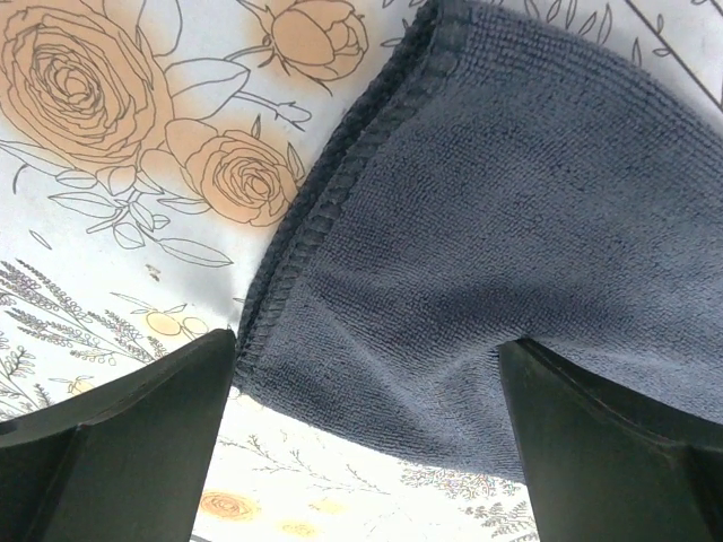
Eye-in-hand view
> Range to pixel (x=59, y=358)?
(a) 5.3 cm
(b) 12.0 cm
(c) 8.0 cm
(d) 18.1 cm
d
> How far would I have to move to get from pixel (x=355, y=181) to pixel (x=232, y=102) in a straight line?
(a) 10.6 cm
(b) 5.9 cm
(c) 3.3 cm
c
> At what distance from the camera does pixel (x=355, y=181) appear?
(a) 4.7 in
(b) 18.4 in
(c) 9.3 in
a
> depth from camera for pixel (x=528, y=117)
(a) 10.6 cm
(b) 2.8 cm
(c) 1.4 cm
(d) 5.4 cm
a
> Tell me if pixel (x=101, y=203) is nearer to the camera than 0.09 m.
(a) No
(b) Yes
a
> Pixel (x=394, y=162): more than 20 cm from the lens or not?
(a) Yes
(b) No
b
